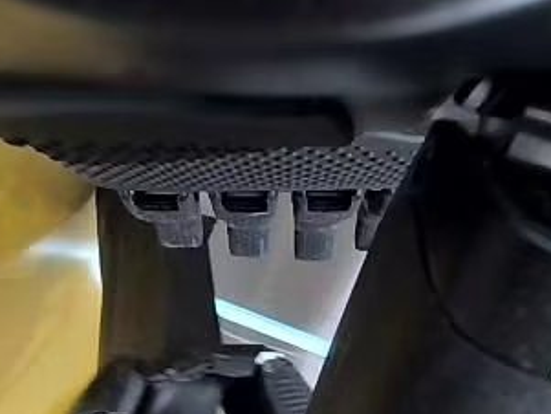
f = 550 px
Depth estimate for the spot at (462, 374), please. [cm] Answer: 6.1
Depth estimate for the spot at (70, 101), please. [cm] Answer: 6.6
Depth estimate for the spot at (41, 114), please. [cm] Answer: 6.7
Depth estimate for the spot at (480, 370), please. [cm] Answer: 6.1
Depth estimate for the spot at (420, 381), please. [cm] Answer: 6.4
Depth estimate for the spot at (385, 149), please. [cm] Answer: 7.7
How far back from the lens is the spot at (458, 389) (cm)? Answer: 6.2
